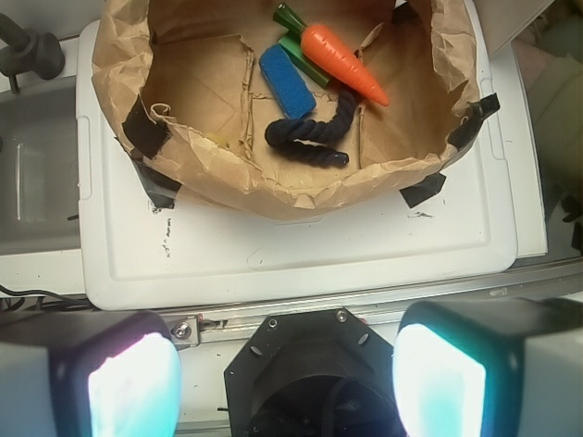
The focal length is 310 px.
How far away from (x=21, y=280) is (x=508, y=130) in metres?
0.51

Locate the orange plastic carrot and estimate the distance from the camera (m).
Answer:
(345, 63), 0.255 m

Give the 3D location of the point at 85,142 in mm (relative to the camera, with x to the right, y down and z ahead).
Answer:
(-198, -74, 276)

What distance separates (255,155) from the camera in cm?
28.0

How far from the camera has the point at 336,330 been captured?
25.6 cm

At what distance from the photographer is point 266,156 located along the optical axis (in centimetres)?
28.1

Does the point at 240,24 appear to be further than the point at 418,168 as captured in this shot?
Yes

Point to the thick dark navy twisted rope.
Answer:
(313,131)

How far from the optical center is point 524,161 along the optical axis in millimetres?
293

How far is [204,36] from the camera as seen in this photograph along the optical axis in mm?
283

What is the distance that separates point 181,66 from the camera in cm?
28.2

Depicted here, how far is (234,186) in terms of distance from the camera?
16.2 centimetres

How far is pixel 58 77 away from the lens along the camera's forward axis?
0.29 metres

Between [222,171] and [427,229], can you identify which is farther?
[427,229]

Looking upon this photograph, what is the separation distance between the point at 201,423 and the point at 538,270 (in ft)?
1.15

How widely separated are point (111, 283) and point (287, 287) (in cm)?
16.2

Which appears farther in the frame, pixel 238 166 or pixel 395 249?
pixel 395 249

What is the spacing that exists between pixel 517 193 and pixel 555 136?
0.680 ft

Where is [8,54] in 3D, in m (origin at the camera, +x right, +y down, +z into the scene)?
(-0.282, -0.166, 0.259)

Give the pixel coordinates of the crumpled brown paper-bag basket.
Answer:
(271, 186)
